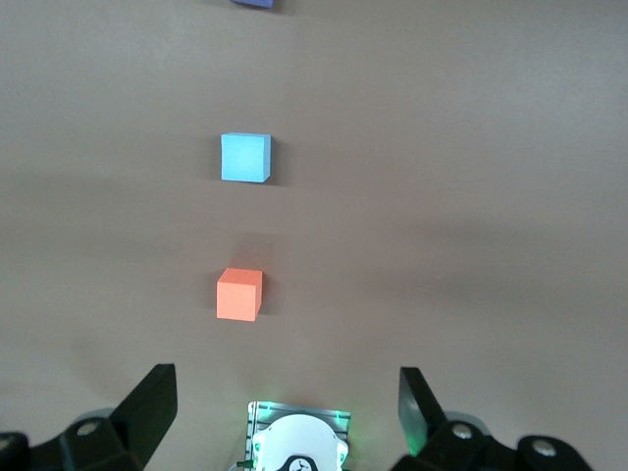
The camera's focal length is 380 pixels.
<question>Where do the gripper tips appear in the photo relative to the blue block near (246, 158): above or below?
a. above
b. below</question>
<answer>b. below</answer>
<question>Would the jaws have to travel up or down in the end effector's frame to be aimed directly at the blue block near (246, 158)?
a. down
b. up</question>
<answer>b. up</answer>
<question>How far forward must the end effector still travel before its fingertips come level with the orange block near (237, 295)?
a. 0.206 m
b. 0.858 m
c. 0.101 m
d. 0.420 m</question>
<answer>d. 0.420 m</answer>
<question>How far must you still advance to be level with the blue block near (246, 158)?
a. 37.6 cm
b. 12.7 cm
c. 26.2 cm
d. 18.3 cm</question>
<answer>a. 37.6 cm</answer>
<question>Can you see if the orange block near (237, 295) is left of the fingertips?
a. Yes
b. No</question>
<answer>a. Yes</answer>
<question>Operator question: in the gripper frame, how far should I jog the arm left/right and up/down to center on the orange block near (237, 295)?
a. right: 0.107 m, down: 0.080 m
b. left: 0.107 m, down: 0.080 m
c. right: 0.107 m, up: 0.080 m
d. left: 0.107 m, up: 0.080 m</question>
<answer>b. left: 0.107 m, down: 0.080 m</answer>
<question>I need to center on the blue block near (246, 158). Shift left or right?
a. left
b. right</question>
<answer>a. left</answer>
